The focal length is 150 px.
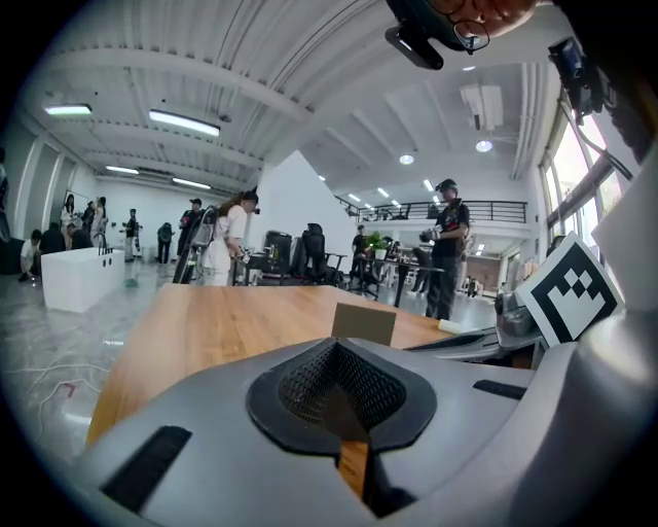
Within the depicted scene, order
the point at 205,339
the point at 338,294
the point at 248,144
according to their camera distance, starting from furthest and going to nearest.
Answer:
the point at 248,144 > the point at 338,294 > the point at 205,339

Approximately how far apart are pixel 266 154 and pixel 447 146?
235.63 inches

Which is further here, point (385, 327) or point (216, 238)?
point (216, 238)

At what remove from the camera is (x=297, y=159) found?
3.596 meters

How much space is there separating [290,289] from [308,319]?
38.0 centimetres

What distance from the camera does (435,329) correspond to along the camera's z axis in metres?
0.522

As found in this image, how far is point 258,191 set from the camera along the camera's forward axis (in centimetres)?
273.9

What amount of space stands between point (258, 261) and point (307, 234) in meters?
0.858

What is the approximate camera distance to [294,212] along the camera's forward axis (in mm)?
3644

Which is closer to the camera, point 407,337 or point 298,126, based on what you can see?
point 407,337

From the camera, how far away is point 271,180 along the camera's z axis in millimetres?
2935

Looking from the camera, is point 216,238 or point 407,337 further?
point 216,238

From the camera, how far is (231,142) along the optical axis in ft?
7.225

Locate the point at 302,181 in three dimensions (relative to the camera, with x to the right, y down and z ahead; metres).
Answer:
(-0.772, -2.158, 3.799)

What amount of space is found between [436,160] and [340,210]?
454.7 centimetres

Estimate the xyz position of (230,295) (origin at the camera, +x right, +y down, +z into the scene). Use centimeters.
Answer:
(-42.3, 13.7, 57.6)

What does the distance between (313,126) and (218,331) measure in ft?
7.775

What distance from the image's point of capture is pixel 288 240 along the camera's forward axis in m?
3.257

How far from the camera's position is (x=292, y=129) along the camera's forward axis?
6.082 ft

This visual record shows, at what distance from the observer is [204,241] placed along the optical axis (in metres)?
1.102

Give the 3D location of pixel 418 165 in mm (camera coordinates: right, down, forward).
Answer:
(3621, -4083, 5348)

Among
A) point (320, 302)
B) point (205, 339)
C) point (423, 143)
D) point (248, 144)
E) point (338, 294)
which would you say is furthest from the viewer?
point (423, 143)

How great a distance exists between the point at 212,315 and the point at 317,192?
446.5 centimetres
